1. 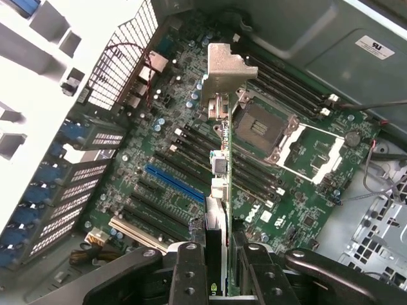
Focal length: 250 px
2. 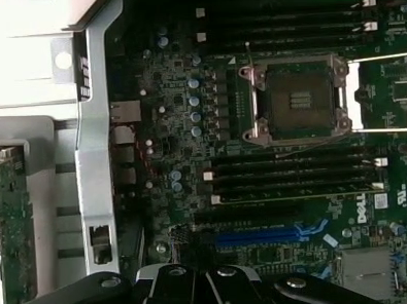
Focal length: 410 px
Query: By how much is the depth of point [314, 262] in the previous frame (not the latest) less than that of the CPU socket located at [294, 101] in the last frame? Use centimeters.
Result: 25.9
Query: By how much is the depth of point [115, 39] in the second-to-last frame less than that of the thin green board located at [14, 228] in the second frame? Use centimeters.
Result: 8.9
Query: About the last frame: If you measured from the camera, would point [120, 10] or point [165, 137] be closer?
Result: point [120, 10]
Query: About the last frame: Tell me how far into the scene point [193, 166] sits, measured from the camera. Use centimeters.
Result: 35.5
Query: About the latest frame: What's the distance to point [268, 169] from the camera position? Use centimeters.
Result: 35.9
